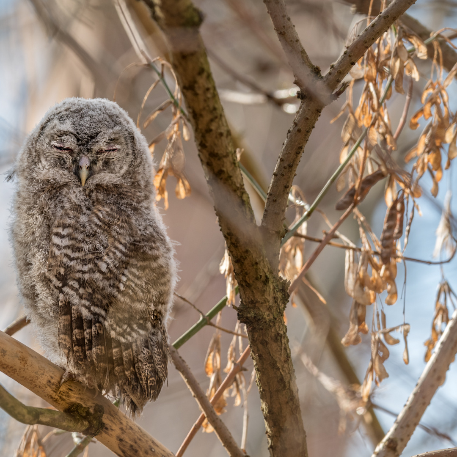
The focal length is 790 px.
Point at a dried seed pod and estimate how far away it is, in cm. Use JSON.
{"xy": [389, 233], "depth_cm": 66.5}
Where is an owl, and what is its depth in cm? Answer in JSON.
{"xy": [95, 249], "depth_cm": 63.5}
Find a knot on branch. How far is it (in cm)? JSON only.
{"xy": [88, 417], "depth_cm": 60.3}
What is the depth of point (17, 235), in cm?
67.7
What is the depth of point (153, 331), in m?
0.65
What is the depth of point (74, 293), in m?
0.63
